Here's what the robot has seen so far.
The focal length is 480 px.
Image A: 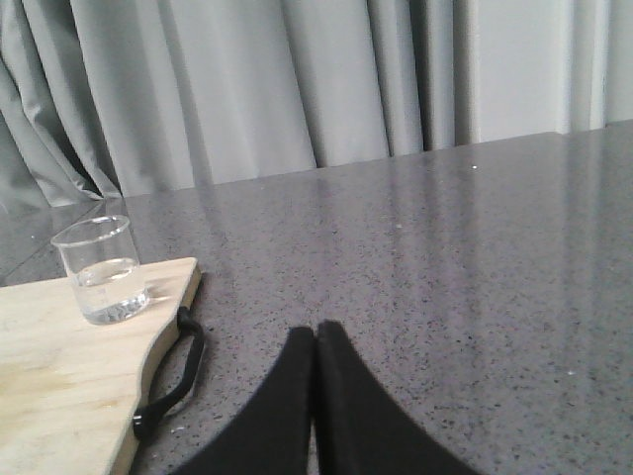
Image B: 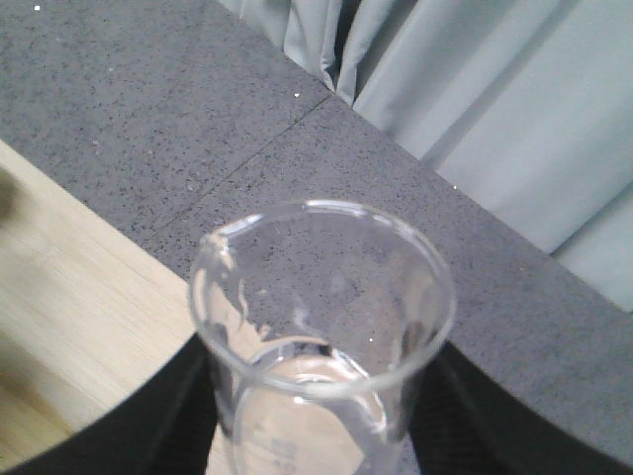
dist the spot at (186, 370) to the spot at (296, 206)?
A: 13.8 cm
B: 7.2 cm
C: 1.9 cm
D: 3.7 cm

D: 3.7 cm

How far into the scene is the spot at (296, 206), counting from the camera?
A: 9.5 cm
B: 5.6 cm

A: 9.5 cm

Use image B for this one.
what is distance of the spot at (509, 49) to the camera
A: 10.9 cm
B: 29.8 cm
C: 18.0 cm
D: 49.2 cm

D: 49.2 cm

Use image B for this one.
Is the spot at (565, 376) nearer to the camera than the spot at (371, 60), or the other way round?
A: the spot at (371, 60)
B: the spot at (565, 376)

B: the spot at (565, 376)

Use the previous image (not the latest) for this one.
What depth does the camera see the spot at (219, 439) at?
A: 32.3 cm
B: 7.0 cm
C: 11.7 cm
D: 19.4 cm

B: 7.0 cm

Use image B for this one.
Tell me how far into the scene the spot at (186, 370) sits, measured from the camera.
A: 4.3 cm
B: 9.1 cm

B: 9.1 cm

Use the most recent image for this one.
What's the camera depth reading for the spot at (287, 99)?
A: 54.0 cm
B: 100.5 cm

A: 54.0 cm

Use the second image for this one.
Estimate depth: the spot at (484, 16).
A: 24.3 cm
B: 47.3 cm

B: 47.3 cm

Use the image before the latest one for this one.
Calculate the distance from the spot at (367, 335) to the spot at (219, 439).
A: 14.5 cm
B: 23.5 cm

B: 23.5 cm

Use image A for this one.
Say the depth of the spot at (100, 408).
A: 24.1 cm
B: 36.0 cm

A: 24.1 cm

